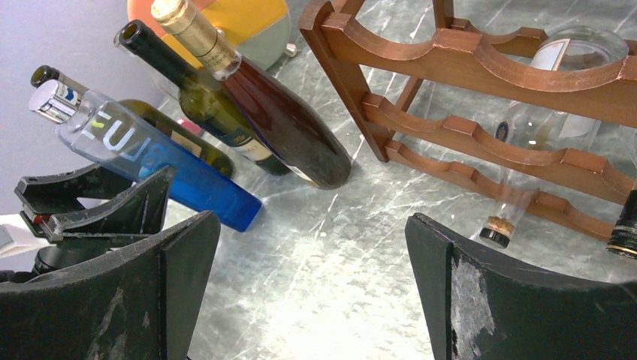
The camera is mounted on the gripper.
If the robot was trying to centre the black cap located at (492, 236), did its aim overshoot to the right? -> No.
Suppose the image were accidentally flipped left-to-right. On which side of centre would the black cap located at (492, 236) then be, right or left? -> Left.
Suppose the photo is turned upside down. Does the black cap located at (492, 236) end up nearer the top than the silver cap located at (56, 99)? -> Yes.
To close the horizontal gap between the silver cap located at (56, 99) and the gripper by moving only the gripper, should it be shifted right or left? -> Left.
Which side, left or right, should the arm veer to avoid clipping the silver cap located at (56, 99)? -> Right.
